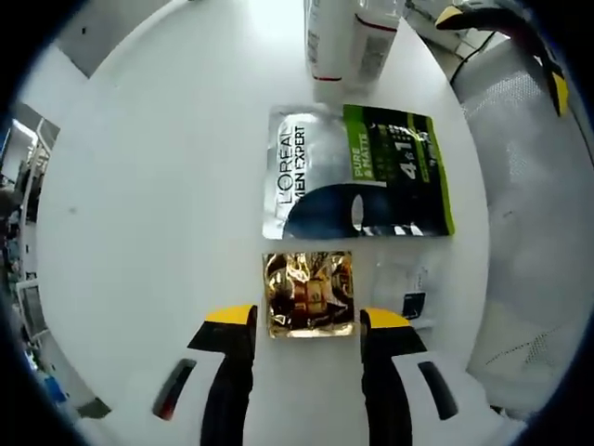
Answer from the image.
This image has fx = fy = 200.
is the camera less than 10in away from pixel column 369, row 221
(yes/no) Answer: yes
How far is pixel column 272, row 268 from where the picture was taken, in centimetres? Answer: Around 13.6cm.
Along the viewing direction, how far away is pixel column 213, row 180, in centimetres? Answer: Depth: 14.7cm.
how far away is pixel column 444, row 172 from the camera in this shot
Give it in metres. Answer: Its depth is about 0.143m.
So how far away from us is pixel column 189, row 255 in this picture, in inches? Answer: Close to 5.5in.
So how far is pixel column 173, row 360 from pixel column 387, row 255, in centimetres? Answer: They're about 21.9cm apart.
